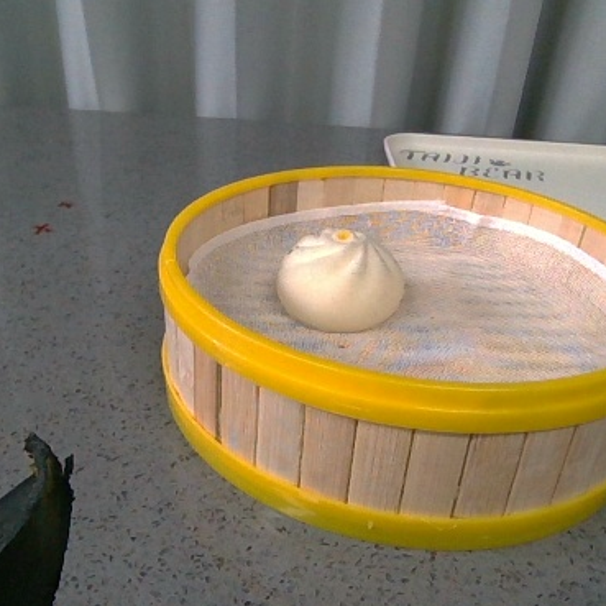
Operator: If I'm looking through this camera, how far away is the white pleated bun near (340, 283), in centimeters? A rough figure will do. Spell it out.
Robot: twenty-eight centimetres
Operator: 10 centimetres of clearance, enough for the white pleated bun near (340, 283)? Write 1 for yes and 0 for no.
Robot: 1
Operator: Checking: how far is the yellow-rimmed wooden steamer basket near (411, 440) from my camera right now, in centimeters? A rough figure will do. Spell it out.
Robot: twenty centimetres
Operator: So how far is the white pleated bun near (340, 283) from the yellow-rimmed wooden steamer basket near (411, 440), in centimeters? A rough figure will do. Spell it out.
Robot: ten centimetres
